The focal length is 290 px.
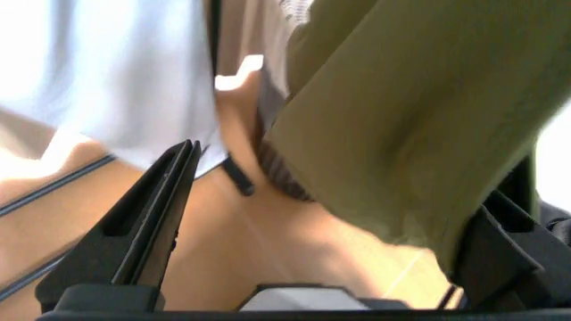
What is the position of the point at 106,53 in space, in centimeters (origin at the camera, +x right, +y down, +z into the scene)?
(-17.2, -10.4, 28.2)

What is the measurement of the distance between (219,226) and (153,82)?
496 millimetres

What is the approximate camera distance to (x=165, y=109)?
0.37m

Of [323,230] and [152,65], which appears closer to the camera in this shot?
[152,65]

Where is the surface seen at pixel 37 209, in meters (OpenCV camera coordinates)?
(-0.557, 0.113, 0.654)

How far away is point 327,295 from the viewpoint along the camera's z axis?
497 millimetres

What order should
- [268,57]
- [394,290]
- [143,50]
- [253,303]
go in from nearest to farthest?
[143,50], [253,303], [268,57], [394,290]

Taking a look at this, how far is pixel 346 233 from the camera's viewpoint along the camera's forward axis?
32.76 inches

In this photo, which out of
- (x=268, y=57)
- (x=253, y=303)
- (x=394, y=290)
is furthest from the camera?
(x=394, y=290)

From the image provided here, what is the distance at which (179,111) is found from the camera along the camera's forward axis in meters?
0.38

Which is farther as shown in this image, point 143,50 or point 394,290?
point 394,290

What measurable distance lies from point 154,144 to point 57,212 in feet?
1.36

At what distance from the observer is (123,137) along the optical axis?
1.390 ft

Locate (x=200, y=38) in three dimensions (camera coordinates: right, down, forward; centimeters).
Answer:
(-8.4, -12.6, 29.9)

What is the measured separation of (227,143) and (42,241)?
0.49 meters

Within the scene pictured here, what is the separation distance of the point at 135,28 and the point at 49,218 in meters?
0.61

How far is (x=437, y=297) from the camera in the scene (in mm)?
811

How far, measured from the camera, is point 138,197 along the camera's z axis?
114 mm

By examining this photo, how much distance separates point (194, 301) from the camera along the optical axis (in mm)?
655

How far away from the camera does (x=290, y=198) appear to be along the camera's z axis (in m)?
0.84

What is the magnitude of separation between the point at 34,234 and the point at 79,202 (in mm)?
103

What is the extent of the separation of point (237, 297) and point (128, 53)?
0.59 m

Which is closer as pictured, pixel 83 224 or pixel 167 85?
pixel 167 85
